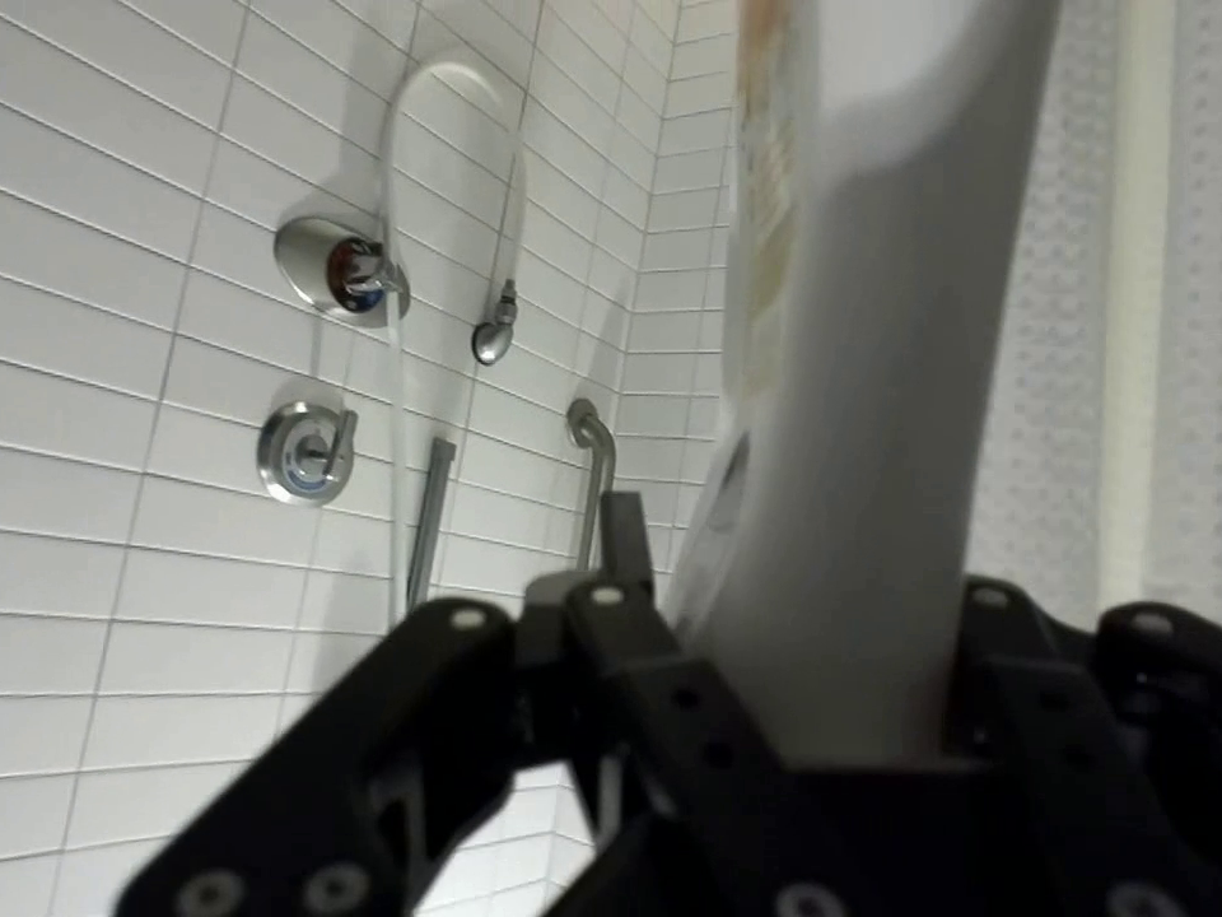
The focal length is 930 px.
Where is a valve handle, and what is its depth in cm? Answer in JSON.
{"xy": [306, 452], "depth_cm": 109.4}
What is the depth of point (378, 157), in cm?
120.3
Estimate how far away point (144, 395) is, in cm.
95.1
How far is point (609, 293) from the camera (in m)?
1.65
